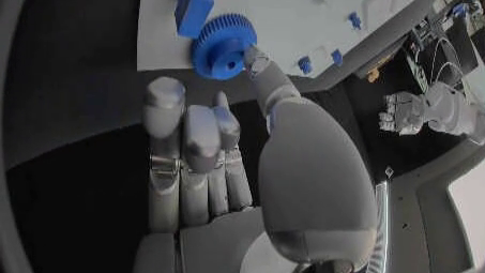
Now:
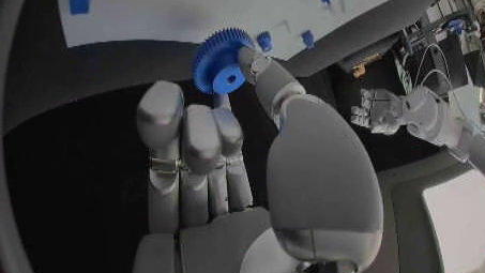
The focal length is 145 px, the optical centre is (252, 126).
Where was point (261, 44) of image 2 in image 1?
[303, 68]
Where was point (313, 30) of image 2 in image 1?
[341, 49]
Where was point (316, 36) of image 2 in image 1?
[343, 53]
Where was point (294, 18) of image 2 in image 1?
[329, 42]
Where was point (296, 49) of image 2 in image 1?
[325, 67]
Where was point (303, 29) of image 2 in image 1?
[333, 49]
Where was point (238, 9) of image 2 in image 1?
[291, 40]
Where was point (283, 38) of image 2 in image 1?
[317, 59]
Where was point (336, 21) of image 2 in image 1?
[359, 38]
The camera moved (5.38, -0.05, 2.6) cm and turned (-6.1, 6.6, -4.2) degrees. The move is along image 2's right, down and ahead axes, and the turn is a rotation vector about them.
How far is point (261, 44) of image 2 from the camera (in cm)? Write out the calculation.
Match in image 1: (303, 68)
Lens distortion: too large to triangulate
Estimated depth ~ 20.1 cm
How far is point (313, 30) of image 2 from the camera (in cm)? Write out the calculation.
Match in image 1: (341, 49)
Lens distortion: too large to triangulate
Estimated depth ~ 23.9 cm
